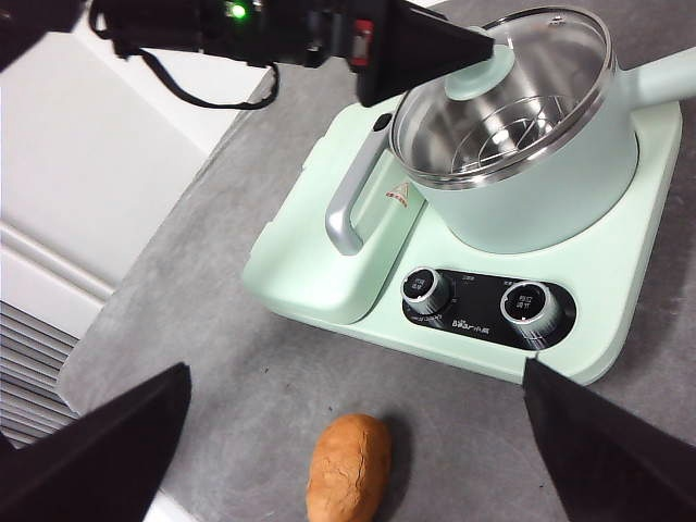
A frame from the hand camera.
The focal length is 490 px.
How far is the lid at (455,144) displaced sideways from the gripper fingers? 0.074 m to the right, roughly.
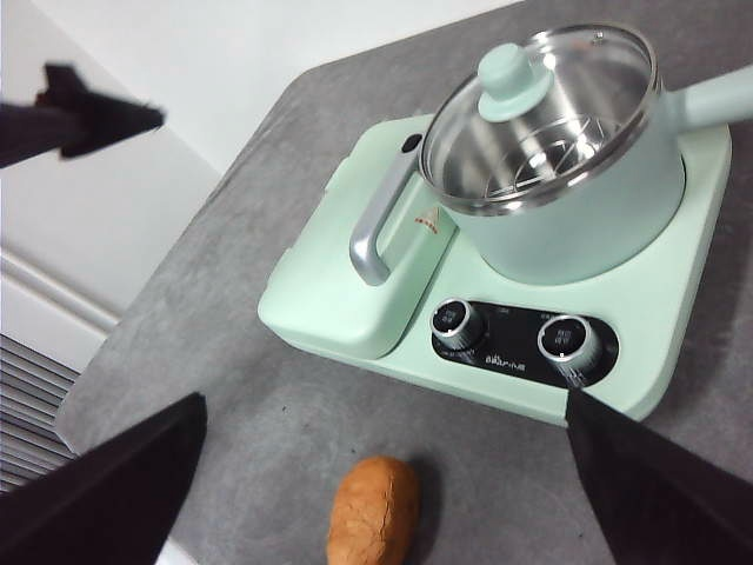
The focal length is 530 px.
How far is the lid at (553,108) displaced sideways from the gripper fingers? 0.106 m to the right, roughly.
